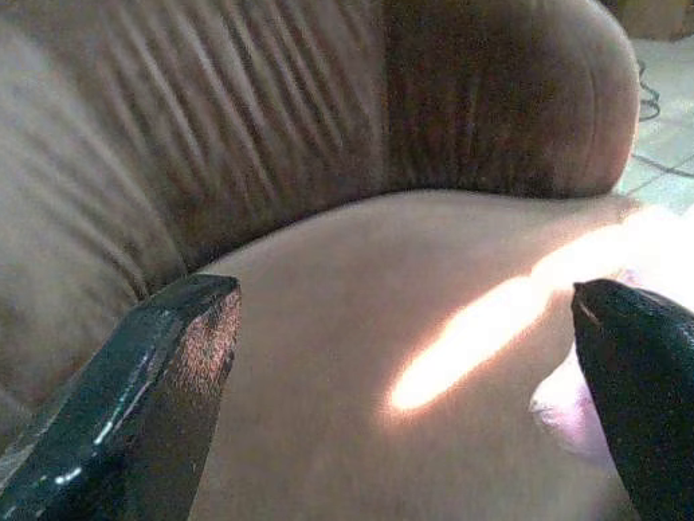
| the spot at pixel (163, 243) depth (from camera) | 66.0 centimetres |
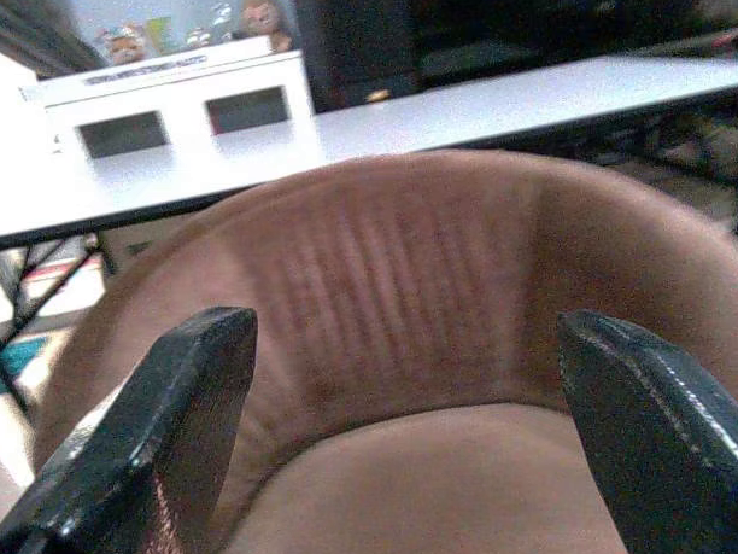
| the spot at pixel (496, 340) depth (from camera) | 70.8 centimetres |
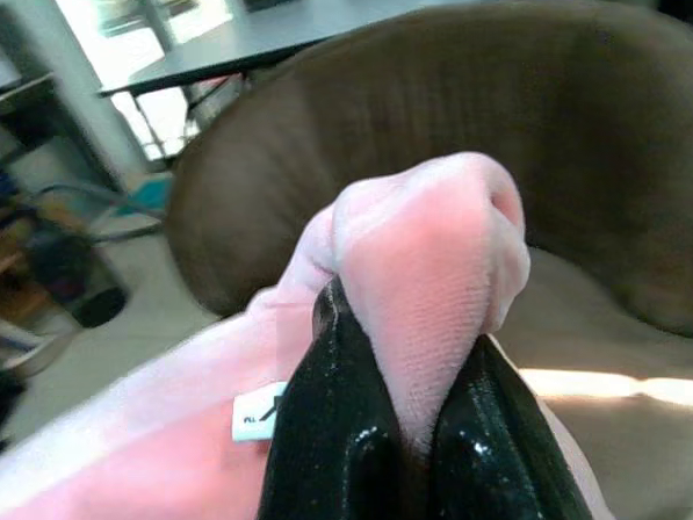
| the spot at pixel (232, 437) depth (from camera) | 10.6 centimetres |
